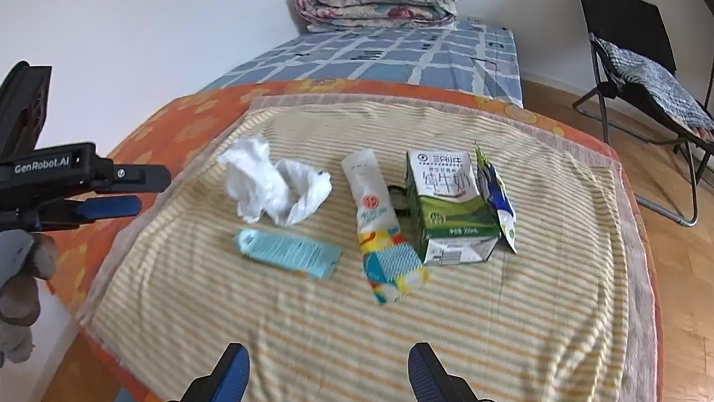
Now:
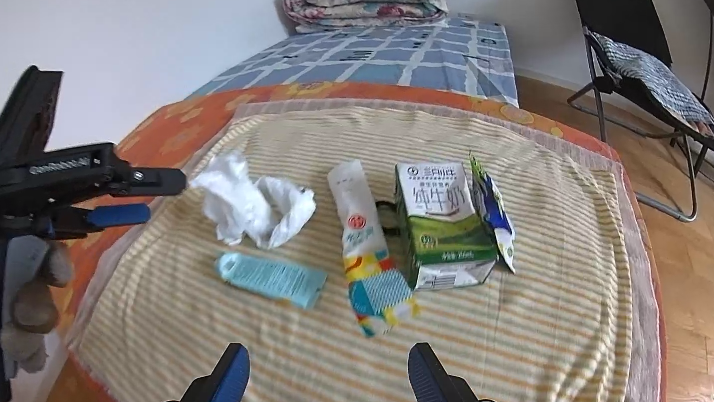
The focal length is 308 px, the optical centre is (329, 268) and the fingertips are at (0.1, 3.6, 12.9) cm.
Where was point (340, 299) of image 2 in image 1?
[353, 272]
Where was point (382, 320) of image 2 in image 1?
[394, 287]
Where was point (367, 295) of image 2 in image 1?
[381, 265]
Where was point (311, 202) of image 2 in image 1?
[327, 184]
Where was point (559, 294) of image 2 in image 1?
[557, 274]
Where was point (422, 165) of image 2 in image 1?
[431, 153]
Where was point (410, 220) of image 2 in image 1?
[420, 200]
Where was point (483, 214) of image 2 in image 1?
[487, 196]
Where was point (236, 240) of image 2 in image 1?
[254, 218]
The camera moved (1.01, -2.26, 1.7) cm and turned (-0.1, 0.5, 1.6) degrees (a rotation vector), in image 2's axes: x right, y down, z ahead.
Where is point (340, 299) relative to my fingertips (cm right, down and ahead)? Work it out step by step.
Match in image 1: (353, 272)
Lens distortion: small
With the camera's turn undone = (353, 272) rotated by (0.1, -0.5, -1.6) degrees = (350, 271)
Disparity in y = 271 - 299 = -28 px
Pixels from centre = 271 - 268 = 3 px
Depth = (focal length * move down - pixels from centre * move ahead) / disparity = (308 * (-2.26) - 3 * 1.7) / (-28) = (-696.08 - 5.1) / (-28) = -701.18 / (-28) = 25.0 cm
Right of the camera = (x - centre x) * depth / focal length = (340 - 329) * 25.0 / 308 = 0.9 cm
Down from the camera = (y - centre y) * depth / focal length = (299 - 268) * 25.0 / 308 = 2.5 cm
Offset = (right, down, depth) - fingertips = (0.9, 2.5, 25.0) - (0.1, 3.6, 12.9) = (0.8, -1.1, 12.1) cm
Between the fingers? no
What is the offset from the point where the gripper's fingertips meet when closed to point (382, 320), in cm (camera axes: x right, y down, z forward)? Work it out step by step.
Match in image 1: (394, 287)
Lens distortion: small
With the camera's turn undone = (394, 287) rotated by (0.1, -0.5, -1.6) degrees = (392, 285)
Disparity in y = 285 - 320 = -35 px
Pixels from centre = 285 - 268 = 17 px
Depth = (focal length * move down - pixels from centre * move ahead) / disparity = (308 * (-2.26) - 17 * 1.7) / (-35) = (-696.08 - 28.9) / (-35) = -724.98 / (-35) = 20.7 cm
Right of the camera: about 3.7 cm
Down from the camera: about 3.6 cm
Offset = (right, down, depth) - fingertips = (3.7, 3.6, 20.7) - (0.1, 3.6, 12.9) = (3.6, 0.0, 7.8) cm
Between the fingers? no
